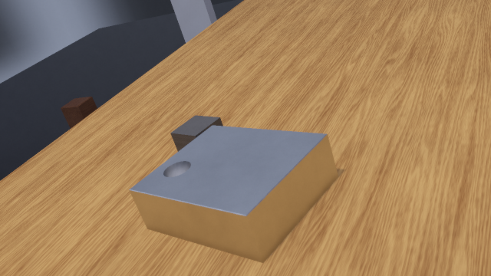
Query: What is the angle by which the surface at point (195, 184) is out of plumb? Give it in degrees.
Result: 90
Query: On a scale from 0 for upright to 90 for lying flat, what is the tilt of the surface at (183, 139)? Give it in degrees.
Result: 0
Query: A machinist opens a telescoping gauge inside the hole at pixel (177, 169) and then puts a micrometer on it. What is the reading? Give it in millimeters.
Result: 24
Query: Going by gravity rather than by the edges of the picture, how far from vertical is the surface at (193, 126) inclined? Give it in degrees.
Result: 90
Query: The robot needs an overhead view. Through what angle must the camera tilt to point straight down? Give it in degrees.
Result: 65
